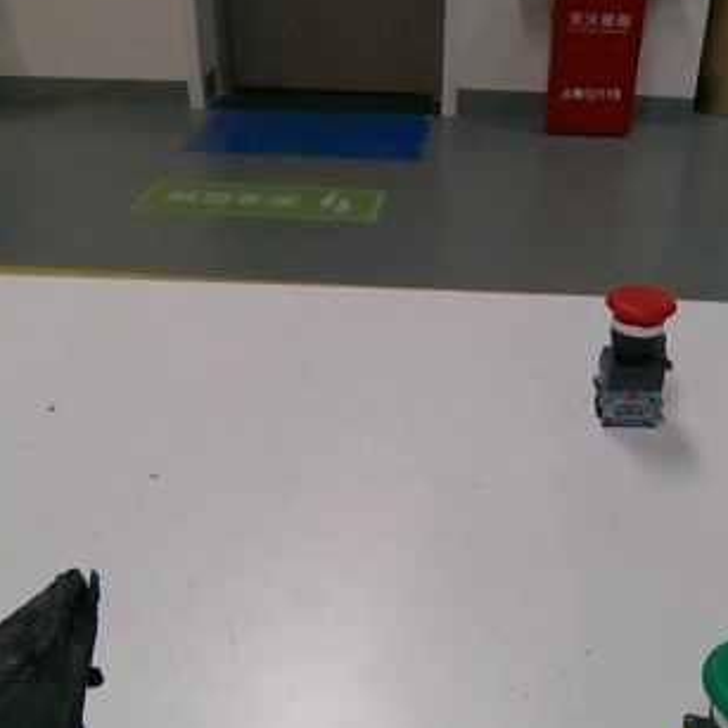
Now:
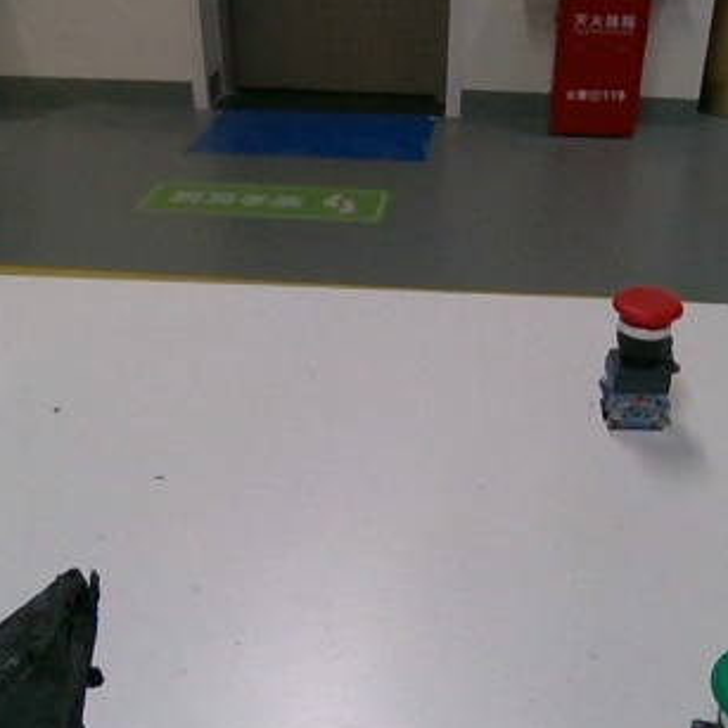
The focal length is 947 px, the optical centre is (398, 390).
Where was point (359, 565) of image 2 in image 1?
[353, 563]
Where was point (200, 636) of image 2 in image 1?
[195, 634]
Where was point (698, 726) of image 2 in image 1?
[690, 721]
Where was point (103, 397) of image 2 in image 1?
[98, 396]
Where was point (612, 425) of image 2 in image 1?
[606, 422]
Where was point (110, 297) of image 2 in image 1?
[105, 296]
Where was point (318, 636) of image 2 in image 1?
[313, 633]
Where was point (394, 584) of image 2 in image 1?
[389, 581]
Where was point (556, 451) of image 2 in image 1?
[550, 449]
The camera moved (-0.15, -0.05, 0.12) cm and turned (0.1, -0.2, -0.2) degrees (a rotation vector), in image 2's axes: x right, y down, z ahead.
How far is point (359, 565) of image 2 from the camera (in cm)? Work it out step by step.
Same point in image 1: (353, 563)
Lens distortion: small
Corrected for the turn = (353, 563) rotated by (-0.1, 0.2, 0.2) degrees = (356, 565)
Parallax in x = 356 − 359 = -3 px, too small to triangulate
Depth by eye ≈ 43.9 cm
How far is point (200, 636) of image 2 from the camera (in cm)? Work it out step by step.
Same point in image 1: (195, 634)
Lens distortion: small
Corrected for the turn = (195, 634) rotated by (-0.1, 0.2, 0.2) degrees = (198, 635)
Parallax in x = 198 − 200 = -2 px, too small to triangulate
Depth by eye ≈ 39.9 cm
